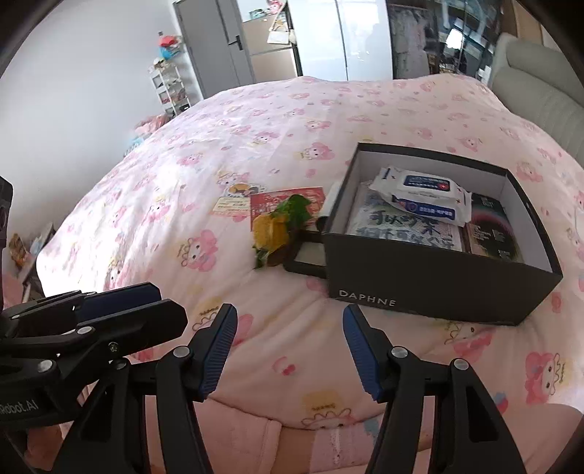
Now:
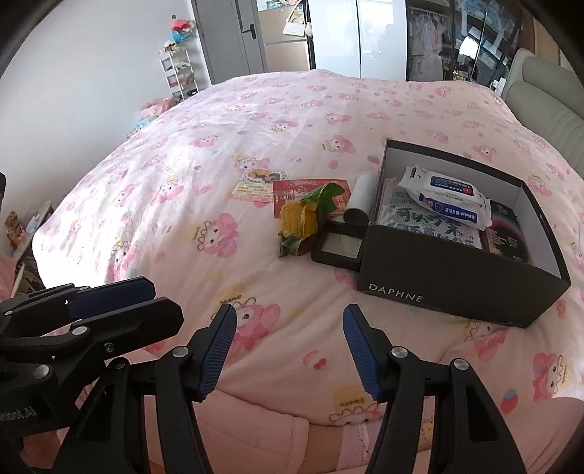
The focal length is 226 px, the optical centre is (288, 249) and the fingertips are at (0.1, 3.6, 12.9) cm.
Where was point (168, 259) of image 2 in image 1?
[155, 275]
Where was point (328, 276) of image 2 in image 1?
[300, 284]
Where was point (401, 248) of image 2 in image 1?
[367, 253]
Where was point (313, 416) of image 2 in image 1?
[287, 420]
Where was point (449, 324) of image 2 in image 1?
[427, 327]
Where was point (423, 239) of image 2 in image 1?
[390, 243]
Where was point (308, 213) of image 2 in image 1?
[276, 226]
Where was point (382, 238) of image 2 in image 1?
[342, 246]
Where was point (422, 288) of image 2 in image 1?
[395, 292]
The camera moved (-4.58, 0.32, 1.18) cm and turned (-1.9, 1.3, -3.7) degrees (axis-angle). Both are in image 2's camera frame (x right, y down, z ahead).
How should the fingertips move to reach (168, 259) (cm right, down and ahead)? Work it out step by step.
In image 1: (155, 275)
Lens distortion: too large to triangulate
Depth ≈ 31.8 cm
Right of the camera ≈ -19.0 cm
Down from the camera ≈ 1.4 cm
From the fingertips = (right, down, depth) − fingertips = (-19.0, 1.4, 31.8) − (0.1, 3.6, 12.9) = (-19.1, -2.2, 18.9) cm
Would closing now pinch that exact spot? no
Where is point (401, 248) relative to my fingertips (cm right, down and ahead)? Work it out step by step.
In image 1: (367, 253)
Lens distortion: too large to triangulate
Depth ≈ 19.9 cm
Right of the camera ≈ 10.9 cm
Down from the camera ≈ -0.2 cm
From the fingertips = (right, down, depth) − fingertips = (10.9, -0.2, 19.9) − (0.1, 3.6, 12.9) = (10.8, -3.8, 7.0) cm
Would closing now pinch that exact spot? no
